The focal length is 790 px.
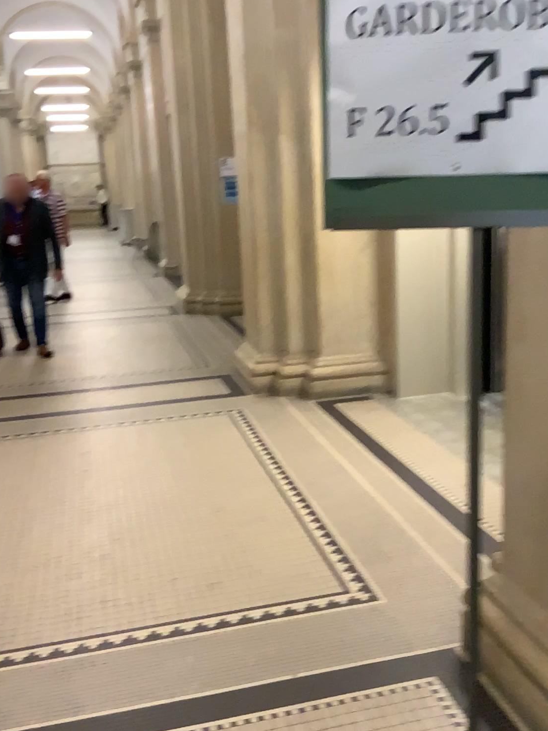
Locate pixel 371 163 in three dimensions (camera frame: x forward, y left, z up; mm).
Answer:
(1256, -155, 322)

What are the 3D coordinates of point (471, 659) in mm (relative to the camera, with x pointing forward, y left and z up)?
(2493, -620, -924)

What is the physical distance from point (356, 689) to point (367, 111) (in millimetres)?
1780

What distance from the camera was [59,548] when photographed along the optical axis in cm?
340

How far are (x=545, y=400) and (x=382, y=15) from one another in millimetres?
1242

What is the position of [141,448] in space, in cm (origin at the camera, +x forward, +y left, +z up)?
(462, 77, -48)

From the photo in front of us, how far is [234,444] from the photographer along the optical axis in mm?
4625

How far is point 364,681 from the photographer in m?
2.40

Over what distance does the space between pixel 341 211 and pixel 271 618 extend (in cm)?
190

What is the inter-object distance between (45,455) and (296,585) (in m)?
2.11

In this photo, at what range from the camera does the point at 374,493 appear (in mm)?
3828

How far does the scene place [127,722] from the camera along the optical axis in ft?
7.48

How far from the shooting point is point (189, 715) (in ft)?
7.53

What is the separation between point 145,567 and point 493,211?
2392 millimetres

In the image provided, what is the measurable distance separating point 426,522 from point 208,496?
1077mm

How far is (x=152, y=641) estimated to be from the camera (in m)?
2.67

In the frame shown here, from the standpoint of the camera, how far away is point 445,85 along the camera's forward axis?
1204mm

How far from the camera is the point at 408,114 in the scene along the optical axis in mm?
1226
